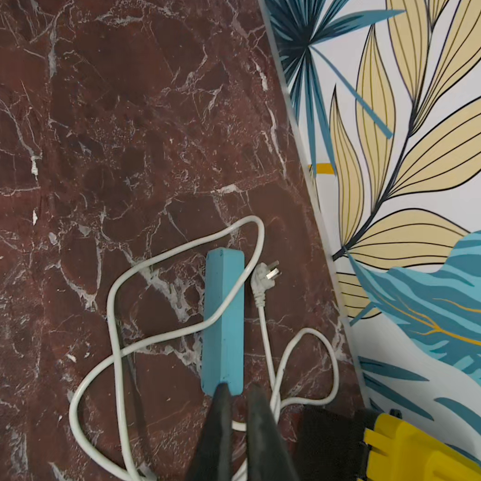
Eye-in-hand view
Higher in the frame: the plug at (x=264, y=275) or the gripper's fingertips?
the plug at (x=264, y=275)
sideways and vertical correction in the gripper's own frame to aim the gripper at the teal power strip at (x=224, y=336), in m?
0.017 metres to the left, then 0.186 metres down
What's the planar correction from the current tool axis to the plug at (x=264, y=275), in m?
0.035 metres to the right, then 0.170 metres down
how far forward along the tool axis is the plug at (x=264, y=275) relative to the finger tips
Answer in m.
0.294 metres
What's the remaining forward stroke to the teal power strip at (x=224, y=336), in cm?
20.4 centimetres
